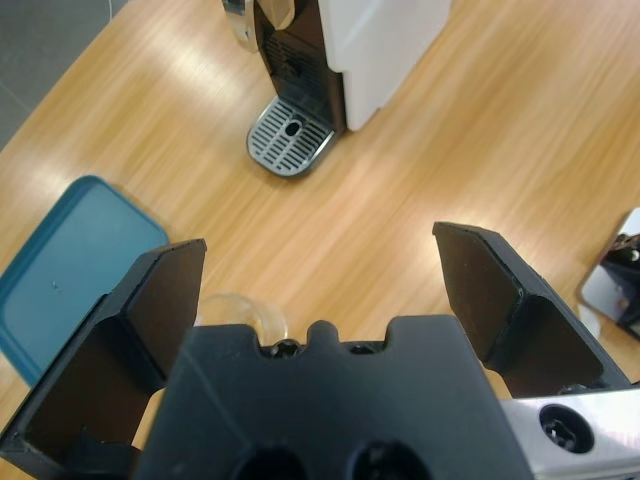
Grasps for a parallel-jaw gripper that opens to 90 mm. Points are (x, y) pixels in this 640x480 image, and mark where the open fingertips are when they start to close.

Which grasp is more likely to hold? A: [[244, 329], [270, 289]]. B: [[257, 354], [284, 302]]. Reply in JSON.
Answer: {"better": "A", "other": "slips"}

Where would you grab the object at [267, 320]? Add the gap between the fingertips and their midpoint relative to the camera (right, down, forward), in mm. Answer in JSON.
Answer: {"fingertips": [[246, 330], [268, 288]], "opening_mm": 49, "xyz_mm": [-73, 54, 317]}

